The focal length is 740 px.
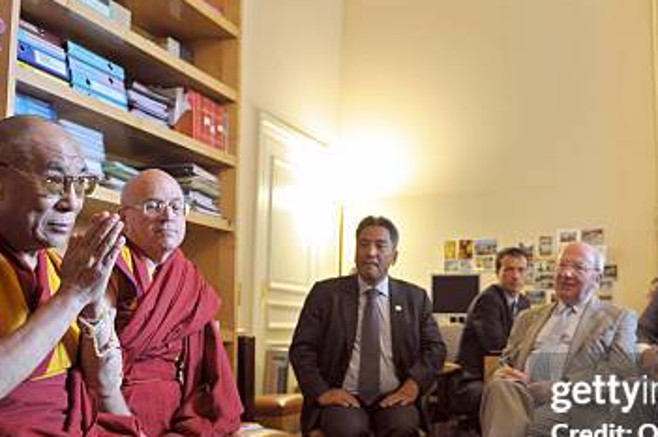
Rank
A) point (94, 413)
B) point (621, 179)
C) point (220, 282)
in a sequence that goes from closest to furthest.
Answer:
1. point (94, 413)
2. point (220, 282)
3. point (621, 179)

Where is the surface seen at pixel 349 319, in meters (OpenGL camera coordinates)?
(0.10, -0.48, -3.49)

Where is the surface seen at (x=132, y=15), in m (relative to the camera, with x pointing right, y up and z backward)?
(-0.88, 0.91, -3.62)

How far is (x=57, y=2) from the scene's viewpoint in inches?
109

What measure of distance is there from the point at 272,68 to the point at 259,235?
1087mm

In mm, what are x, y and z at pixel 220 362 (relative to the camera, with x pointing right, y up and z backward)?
(-342, -461, -2384)

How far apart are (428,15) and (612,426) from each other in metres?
3.84

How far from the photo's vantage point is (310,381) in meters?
3.32

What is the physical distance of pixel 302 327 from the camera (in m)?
3.51

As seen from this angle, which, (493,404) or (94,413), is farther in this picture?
(493,404)

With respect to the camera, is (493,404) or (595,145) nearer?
(493,404)

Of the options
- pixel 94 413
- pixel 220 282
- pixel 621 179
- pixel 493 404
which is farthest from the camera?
pixel 621 179

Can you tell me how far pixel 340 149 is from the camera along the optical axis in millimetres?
5728

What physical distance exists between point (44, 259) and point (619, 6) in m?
4.50

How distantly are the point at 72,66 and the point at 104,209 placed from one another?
0.59m

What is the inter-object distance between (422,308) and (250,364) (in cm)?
90

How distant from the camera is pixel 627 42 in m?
4.98

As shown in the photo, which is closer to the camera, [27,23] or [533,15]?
[27,23]

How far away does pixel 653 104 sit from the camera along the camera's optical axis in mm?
4853

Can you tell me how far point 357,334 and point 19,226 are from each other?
2.04 meters

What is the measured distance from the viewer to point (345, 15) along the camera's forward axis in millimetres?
5898

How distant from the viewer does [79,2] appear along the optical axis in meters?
2.86

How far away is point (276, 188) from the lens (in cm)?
475
